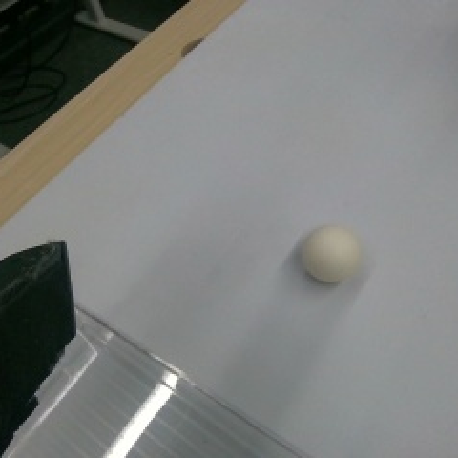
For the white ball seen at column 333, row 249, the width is 0.04 m.
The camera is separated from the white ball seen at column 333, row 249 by 0.27 m.
